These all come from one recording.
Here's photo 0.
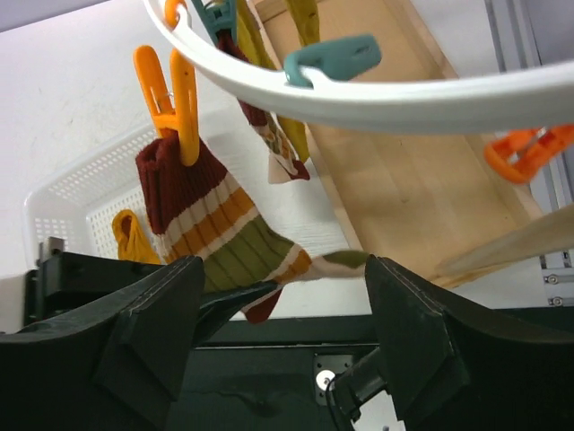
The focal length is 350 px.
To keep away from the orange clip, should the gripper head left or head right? right
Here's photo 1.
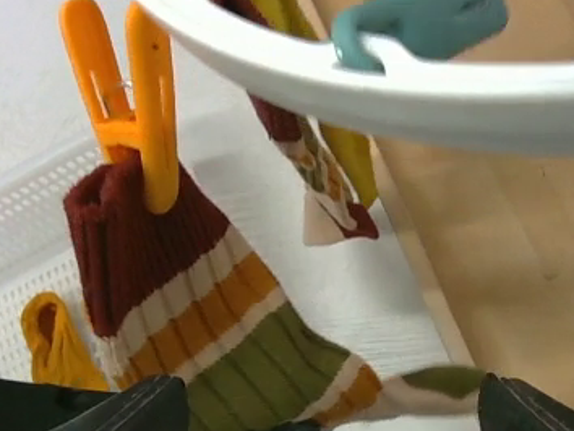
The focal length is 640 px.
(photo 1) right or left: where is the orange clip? left
